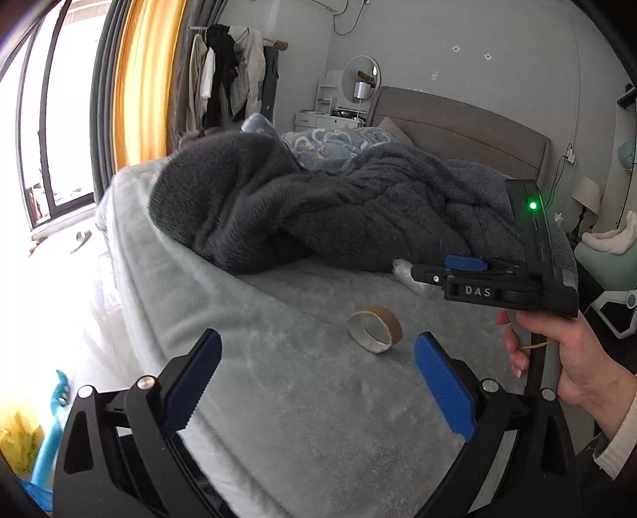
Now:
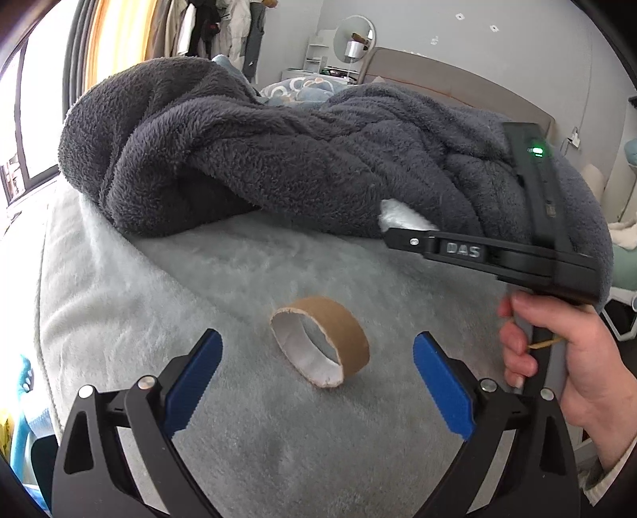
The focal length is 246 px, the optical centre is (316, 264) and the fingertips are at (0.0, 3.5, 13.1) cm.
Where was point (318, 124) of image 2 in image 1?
[354, 192]
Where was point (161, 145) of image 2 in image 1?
[267, 215]
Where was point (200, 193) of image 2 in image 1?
[282, 244]
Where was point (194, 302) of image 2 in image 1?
[299, 314]
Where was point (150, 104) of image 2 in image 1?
[240, 176]
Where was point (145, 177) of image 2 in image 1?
[254, 235]
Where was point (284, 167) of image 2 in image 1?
[342, 230]
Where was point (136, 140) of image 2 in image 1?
[245, 208]
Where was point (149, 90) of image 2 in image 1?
[237, 164]
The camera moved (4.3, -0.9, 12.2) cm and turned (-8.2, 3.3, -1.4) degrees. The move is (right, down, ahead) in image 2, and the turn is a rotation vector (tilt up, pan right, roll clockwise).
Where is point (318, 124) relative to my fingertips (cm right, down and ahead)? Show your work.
Match in image 1: (354, 192)
Lens distortion: too large to triangulate
Depth ≈ 25.7 cm
Right of the camera ≈ 0.2 cm
Down from the camera ≈ -16.5 cm
From the fingertips = (right, down, depth) - fingertips = (0.2, -16.5, 25.7) - (0.0, 3.5, 13.1) = (0.2, -20.0, 12.6) cm
Would the fingertips close on that exact spot? no
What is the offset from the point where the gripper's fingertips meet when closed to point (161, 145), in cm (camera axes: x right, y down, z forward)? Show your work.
Match in image 1: (267, 215)
Lens distortion: too large to triangulate
Depth ≈ 13.8 cm
Right of the camera ≈ -11.5 cm
Down from the camera ≈ -8.7 cm
From the fingertips = (right, down, depth) - fingertips = (-11.5, -8.7, 13.8) - (0.0, 3.5, 13.1) = (-11.5, -12.2, 0.7) cm
Would the fingertips close on that exact spot? no
